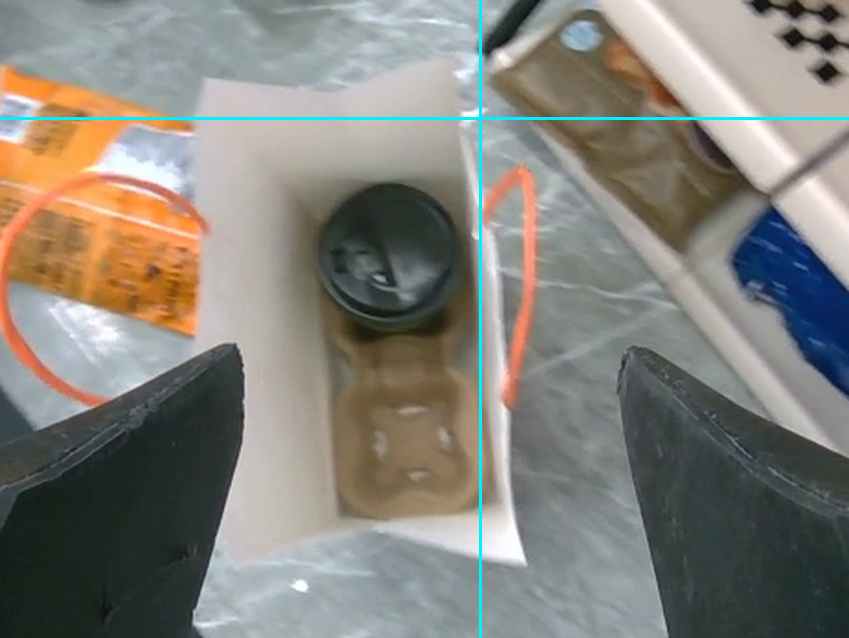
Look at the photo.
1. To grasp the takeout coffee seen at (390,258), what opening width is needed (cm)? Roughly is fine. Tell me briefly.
Just about 9 cm.
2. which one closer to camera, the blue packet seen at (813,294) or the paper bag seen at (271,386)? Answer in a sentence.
It looks like the paper bag is nearer.
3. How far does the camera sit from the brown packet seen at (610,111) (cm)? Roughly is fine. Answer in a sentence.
That's 53 cm.
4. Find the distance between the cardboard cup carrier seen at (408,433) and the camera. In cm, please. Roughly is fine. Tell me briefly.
Approximately 52 cm.
